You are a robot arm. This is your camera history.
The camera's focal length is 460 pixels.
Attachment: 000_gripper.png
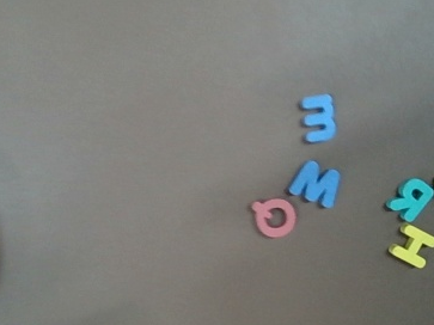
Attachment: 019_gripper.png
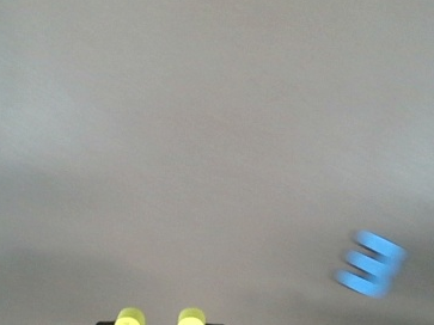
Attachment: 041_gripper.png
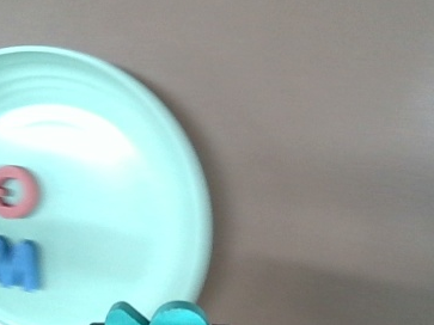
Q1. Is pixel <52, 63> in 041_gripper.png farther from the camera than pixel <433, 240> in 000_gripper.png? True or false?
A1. False

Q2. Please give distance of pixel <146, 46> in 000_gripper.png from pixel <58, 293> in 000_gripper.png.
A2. Approx. 21.8 centimeters

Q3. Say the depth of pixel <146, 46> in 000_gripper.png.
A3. Approx. 37.4 centimeters

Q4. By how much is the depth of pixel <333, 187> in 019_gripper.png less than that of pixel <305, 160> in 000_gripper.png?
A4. 9.8 centimeters

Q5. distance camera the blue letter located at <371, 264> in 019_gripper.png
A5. Approx. 28.7 centimeters

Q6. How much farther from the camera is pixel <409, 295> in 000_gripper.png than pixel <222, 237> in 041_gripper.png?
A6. 13.0 centimeters

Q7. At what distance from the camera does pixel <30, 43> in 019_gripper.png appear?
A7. Approx. 30.0 centimeters

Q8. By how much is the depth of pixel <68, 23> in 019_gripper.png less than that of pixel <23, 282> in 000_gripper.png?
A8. 7.5 centimeters

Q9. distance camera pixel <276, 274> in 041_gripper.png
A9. Approx. 27.8 centimeters

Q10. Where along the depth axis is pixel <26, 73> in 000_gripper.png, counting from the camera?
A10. Approx. 36.6 centimeters

